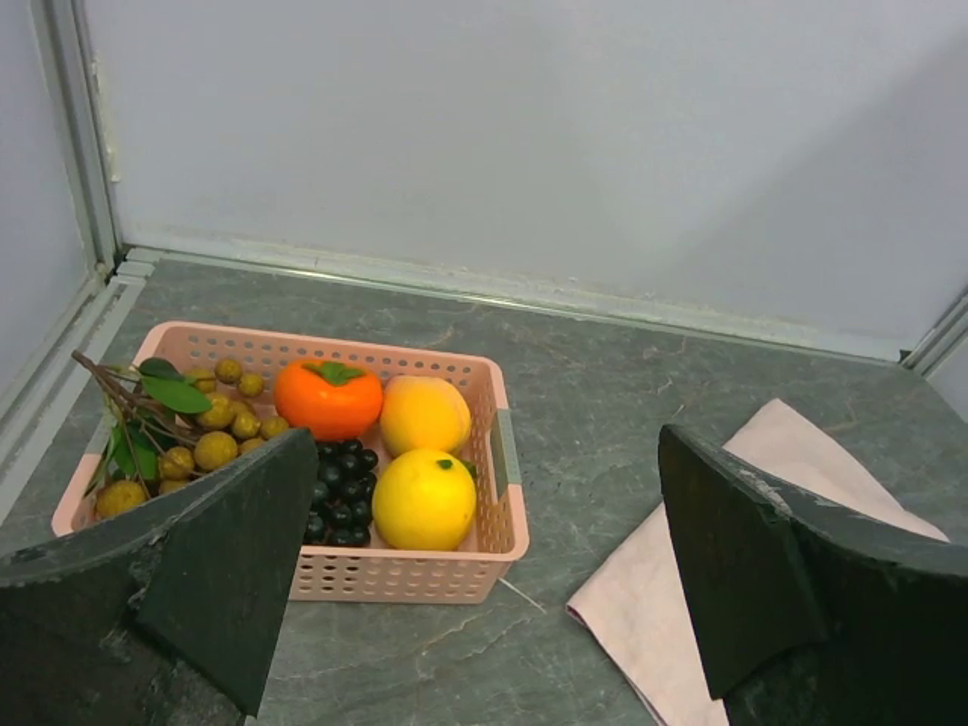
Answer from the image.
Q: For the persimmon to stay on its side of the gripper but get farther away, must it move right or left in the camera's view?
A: Left.
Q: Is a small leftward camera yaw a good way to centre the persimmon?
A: Yes.
